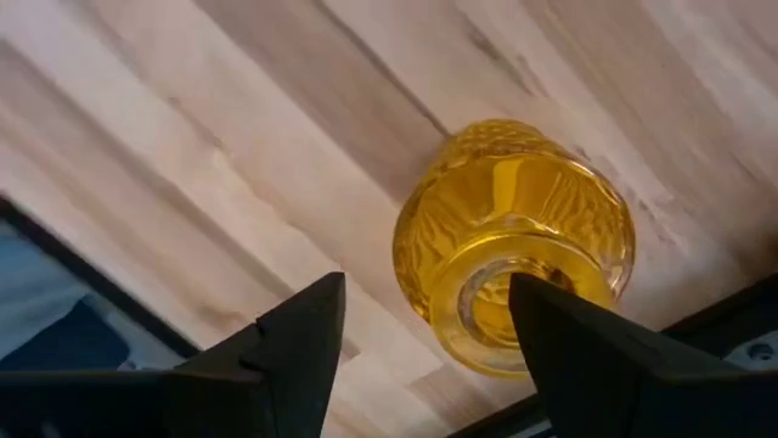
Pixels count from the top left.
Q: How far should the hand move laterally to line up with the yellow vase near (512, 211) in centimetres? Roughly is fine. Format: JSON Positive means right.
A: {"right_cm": 2}
